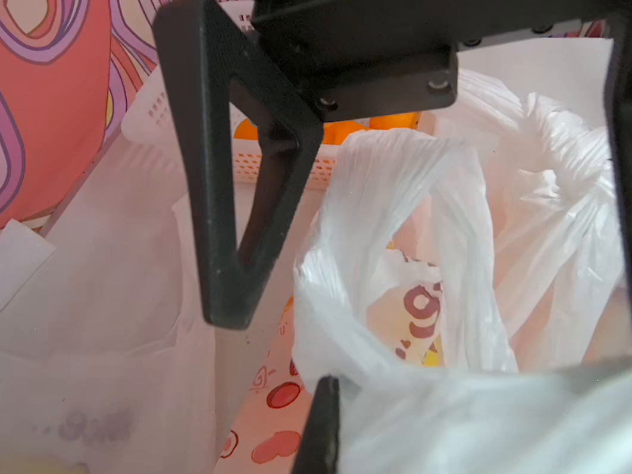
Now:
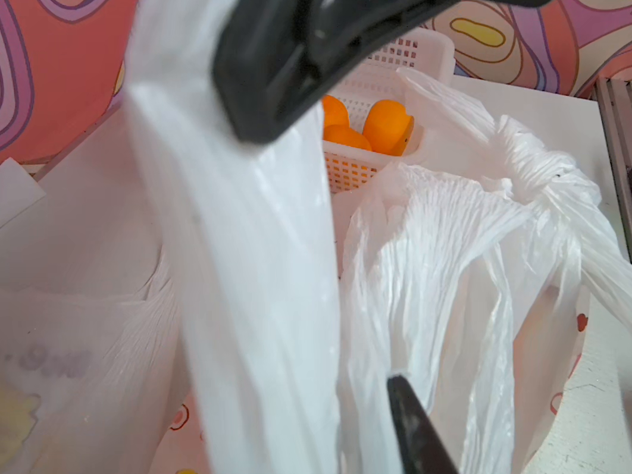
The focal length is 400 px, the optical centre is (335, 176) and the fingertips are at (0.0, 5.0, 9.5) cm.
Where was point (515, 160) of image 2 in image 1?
[555, 147]
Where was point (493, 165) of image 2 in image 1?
[529, 155]
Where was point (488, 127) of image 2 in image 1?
[515, 110]
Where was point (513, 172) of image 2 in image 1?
[555, 161]
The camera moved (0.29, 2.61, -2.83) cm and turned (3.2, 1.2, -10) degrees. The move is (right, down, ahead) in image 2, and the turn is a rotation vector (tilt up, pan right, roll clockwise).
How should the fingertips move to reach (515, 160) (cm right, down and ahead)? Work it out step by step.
In image 1: (555, 147)
Lens distortion: small
Corrected for the turn = (555, 147) rotated by (-3.2, -1.2, 10) degrees = (544, 207)
Disparity in y = 207 − 160 = 47 px
Pixels from centre = 207 − 176 = 31 px
Depth = (focal length × move down − pixels from centre × move ahead) ÷ disparity = (400 × 2.61 − 31 × (-2.83)) ÷ 47 = (1044 − (-87.73)) ÷ 47 = 1131.73 ÷ 47 = 24.1 cm
Right of the camera = (x − centre x) × depth ÷ focal length = (515 − 335) × 24.1 ÷ 400 = 10.8 cm
Down from the camera = (y − centre y) × depth ÷ focal length = (160 − 176) × 24.1 ÷ 400 = -1.0 cm
From the fingertips = (right, down, depth) − fingertips = (10.8, -1.0, 24.1) − (0.0, 5.0, 9.5) = (10.8, -6.0, 14.6) cm
Would closing now pinch that exact spot? no
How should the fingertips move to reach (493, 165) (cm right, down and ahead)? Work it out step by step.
In image 1: (529, 155)
Lens distortion: small
Corrected for the turn = (529, 155) rotated by (-3.2, -1.2, 10) degrees = (518, 210)
Disparity in y = 210 − 165 = 45 px
Pixels from centre = 210 − 176 = 34 px
Depth = (focal length × move down − pixels from centre × move ahead) ÷ disparity = (400 × 2.61 − 34 × (-2.83)) ÷ 45 = (1044 − (-96.22)) ÷ 45 = 1140.22 ÷ 45 = 25.3 cm
Right of the camera = (x − centre x) × depth ÷ focal length = (493 − 335) × 25.3 ÷ 400 = 10.0 cm
Down from the camera = (y − centre y) × depth ÷ focal length = (165 − 176) × 25.3 ÷ 400 = -0.7 cm
From the fingertips = (right, down, depth) − fingertips = (10.0, -0.7, 25.3) − (0.0, 5.0, 9.5) = (10.0, -5.7, 15.8) cm
Would closing now pinch that exact spot? no
